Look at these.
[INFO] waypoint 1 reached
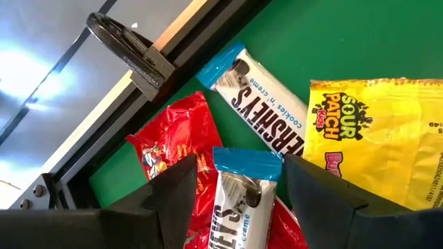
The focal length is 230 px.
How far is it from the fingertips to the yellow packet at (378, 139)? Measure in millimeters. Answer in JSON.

{"result_mm": 63}

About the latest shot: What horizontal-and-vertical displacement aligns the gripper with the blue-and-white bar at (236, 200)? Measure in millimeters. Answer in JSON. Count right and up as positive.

{"right_mm": -3, "up_mm": -18}

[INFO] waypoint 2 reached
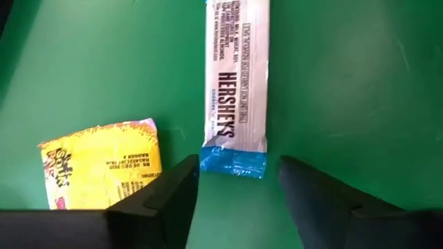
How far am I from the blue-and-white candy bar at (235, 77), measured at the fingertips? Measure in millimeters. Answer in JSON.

{"result_mm": 43}

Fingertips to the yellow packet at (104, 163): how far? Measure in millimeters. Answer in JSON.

{"result_mm": 73}

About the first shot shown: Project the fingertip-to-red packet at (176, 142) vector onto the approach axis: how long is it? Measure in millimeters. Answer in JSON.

{"result_mm": 32}

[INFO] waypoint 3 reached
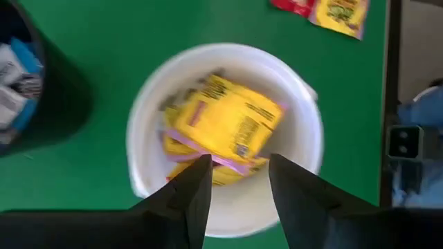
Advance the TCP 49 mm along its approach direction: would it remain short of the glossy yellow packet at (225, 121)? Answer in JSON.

{"result": true}

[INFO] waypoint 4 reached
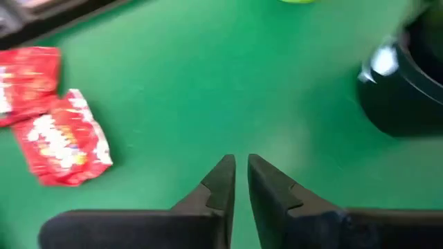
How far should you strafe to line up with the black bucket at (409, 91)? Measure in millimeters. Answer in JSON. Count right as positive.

{"right_mm": 146}

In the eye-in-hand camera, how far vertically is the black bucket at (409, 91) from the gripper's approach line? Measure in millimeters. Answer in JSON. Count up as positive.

{"up_mm": 20}

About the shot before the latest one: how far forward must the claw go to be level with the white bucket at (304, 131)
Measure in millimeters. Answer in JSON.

{"result_mm": 80}

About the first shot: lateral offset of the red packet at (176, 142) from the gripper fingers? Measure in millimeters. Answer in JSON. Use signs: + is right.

{"right_mm": -39}

